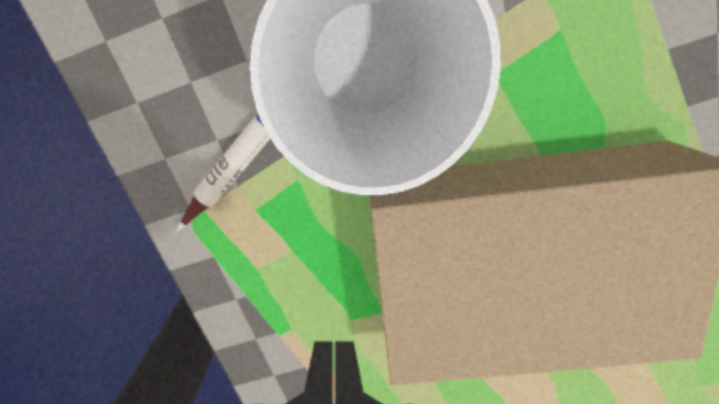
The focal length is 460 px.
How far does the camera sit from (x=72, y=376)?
4.549ft

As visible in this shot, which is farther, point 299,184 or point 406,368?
point 299,184

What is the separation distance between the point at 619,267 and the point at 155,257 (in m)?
1.231

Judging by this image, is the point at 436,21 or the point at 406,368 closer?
the point at 436,21

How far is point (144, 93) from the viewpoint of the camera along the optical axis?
0.908 feet

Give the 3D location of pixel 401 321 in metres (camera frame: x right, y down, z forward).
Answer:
(0.024, 0.069, 0.264)

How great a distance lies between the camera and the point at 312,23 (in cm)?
23.3

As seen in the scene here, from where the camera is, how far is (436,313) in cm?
26.2

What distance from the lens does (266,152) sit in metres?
0.290

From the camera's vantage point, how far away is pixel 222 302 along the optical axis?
0.326 meters

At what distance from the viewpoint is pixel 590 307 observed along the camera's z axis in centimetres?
26.3

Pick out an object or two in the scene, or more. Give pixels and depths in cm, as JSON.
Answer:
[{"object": "cup", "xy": [374, 66], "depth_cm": 27.1}, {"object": "box", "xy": [553, 262], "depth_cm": 25.3}, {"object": "marker", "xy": [227, 170], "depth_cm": 27.8}]

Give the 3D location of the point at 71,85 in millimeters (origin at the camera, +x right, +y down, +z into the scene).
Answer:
(-172, -69, 274)

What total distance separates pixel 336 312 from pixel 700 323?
0.219m

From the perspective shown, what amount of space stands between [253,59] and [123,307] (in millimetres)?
1356

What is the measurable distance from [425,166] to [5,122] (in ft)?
4.292

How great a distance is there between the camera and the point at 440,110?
218 mm
